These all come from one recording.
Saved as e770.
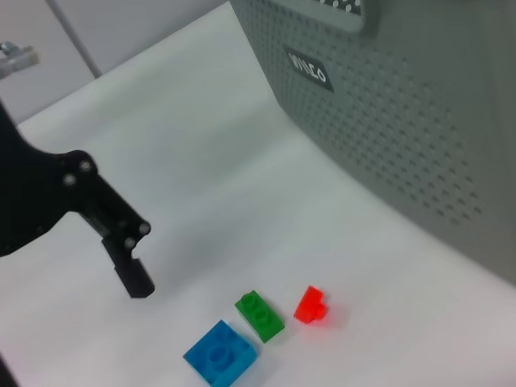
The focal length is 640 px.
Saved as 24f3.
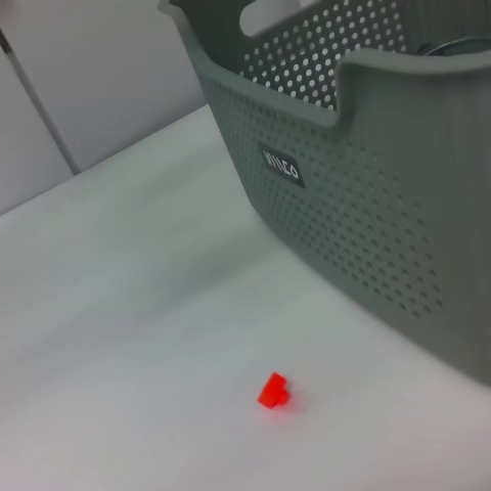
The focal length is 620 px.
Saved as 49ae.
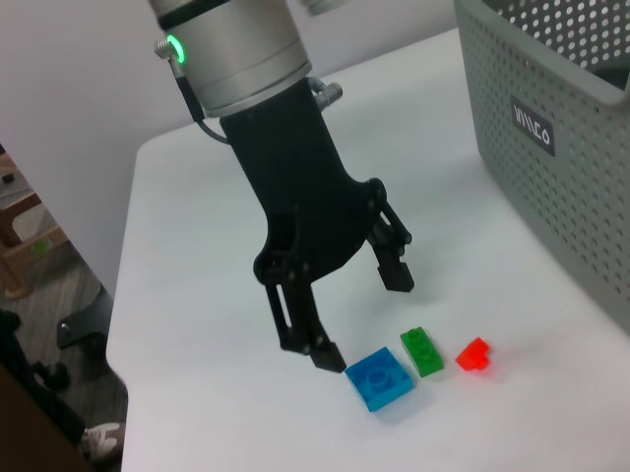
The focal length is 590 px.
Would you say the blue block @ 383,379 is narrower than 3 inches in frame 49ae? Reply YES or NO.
YES.
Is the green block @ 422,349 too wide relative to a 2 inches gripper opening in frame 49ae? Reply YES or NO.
NO.
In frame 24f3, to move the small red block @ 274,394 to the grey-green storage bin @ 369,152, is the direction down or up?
up
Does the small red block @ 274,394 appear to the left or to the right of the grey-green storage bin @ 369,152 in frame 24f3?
left
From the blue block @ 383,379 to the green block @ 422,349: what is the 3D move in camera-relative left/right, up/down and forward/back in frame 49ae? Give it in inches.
right: 1.0; up: 0.7; forward: 0.3
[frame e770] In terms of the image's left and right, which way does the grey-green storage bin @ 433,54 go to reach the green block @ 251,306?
left
